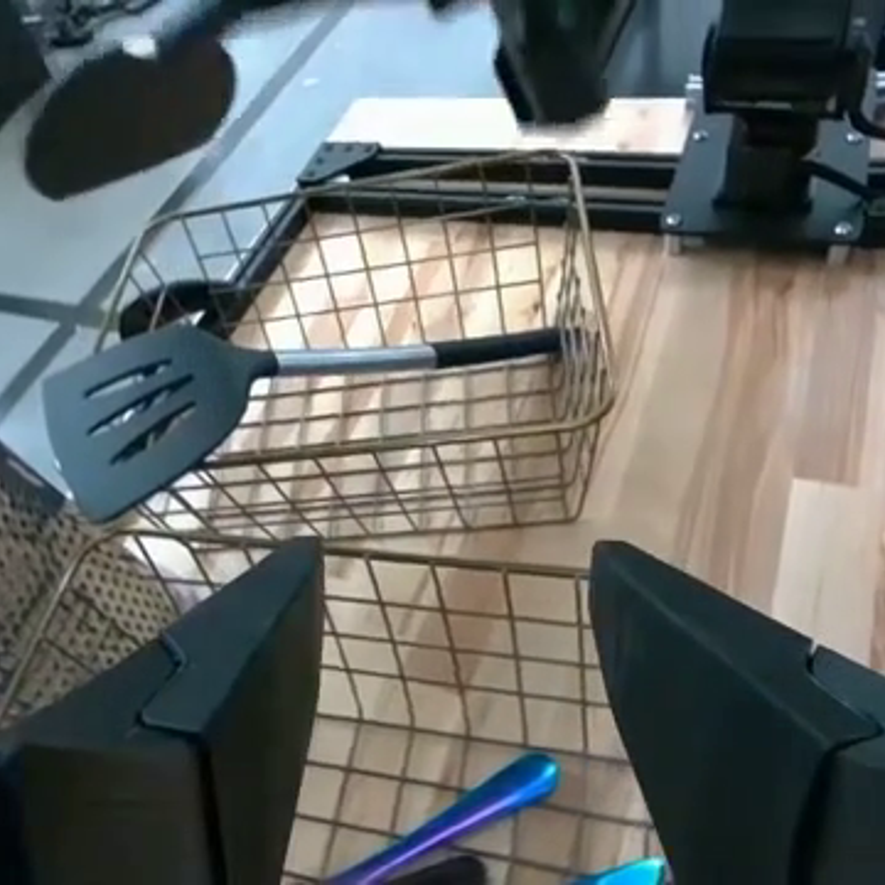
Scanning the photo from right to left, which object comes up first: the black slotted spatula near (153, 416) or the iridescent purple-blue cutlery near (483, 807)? the iridescent purple-blue cutlery
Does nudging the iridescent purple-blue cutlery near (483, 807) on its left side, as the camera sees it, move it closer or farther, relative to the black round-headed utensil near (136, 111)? farther
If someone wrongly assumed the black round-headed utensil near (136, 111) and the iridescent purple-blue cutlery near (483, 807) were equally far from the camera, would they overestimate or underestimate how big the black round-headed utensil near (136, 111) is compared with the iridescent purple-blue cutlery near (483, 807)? overestimate
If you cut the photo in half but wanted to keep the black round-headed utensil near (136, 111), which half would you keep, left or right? left
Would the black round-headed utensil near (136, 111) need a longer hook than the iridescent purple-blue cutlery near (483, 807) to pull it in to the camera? no
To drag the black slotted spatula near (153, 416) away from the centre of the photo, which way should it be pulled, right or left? left
